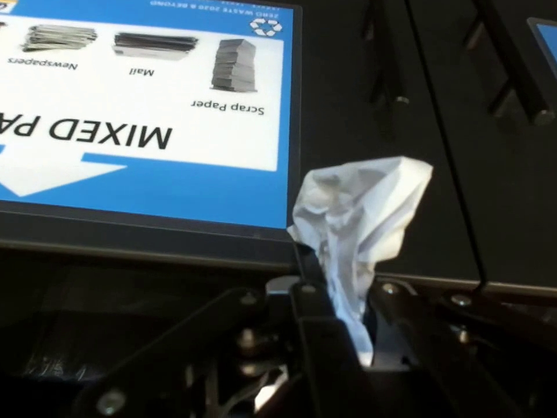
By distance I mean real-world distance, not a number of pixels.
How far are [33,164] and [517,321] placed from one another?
0.749 ft

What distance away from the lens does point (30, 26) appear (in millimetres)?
291

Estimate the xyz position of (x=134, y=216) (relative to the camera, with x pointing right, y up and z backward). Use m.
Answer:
(-0.073, -0.004, -0.212)

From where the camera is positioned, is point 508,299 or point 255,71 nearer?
point 508,299

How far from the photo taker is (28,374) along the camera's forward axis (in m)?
0.512

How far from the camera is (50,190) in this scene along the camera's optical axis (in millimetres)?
214

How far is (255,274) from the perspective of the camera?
0.686 ft

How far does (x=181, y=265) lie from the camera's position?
8.10 inches

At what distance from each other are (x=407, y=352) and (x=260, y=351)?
0.134 feet

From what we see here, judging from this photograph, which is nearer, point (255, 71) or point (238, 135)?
point (238, 135)

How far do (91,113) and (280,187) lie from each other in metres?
0.123

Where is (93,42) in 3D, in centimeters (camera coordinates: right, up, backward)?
(-12.8, 11.5, -28.6)

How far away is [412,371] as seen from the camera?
0.096 m

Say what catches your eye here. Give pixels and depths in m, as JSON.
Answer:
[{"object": "crumpled white tissue", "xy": [362, 209], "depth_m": 0.148}]

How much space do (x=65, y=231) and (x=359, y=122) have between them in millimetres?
181

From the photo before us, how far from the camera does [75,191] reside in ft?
0.708

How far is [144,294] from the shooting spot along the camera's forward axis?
1.914 ft

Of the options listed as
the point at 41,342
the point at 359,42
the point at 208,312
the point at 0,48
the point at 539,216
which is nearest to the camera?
the point at 208,312
